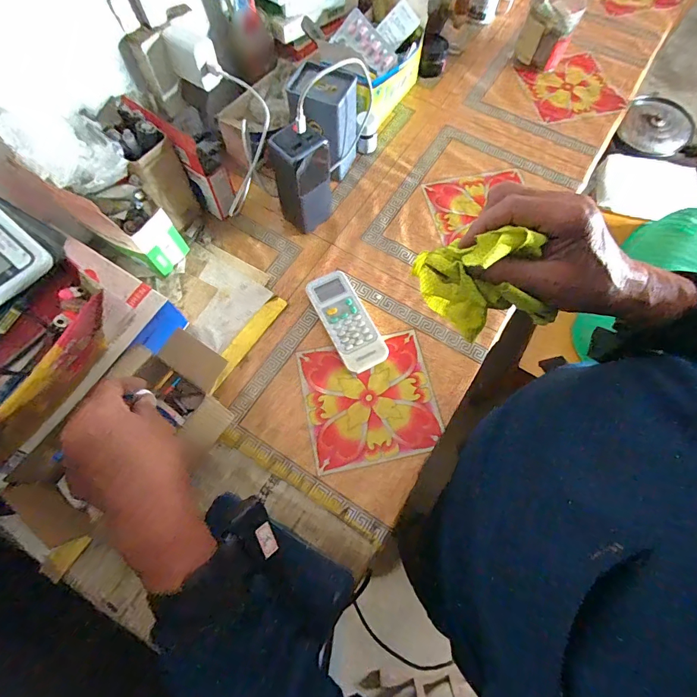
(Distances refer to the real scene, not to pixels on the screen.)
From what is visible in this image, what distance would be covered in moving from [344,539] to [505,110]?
0.687 m

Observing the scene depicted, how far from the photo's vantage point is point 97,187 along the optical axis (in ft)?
1.370

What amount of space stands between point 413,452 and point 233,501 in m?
0.206

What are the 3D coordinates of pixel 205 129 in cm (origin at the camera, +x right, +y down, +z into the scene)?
(-20.4, -31.3, 55.8)

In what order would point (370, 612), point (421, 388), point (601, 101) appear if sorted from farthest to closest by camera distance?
point (370, 612)
point (601, 101)
point (421, 388)

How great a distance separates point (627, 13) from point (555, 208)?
779 mm

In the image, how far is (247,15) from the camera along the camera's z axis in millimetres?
515

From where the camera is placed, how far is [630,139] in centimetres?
165.5

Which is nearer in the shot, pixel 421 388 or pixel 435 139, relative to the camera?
pixel 421 388

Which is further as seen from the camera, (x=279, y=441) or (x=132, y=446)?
(x=279, y=441)

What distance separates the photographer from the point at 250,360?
49.3cm

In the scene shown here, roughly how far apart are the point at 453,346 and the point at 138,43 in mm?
517

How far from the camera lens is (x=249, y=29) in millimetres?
530

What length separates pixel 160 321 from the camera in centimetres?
44.2

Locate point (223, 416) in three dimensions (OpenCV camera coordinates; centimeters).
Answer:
(-13.6, 7.4, 42.5)

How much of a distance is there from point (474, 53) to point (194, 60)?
1.614 feet

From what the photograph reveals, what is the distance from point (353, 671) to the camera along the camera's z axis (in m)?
1.161

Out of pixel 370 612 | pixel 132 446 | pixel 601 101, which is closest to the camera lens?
pixel 132 446

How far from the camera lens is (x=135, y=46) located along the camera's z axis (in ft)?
1.484

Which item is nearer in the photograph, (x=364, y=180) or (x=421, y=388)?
(x=421, y=388)

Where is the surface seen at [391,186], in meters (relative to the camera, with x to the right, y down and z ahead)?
(0.065, -0.244, 0.588)

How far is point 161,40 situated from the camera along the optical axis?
0.459 meters

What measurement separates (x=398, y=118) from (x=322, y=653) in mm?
715
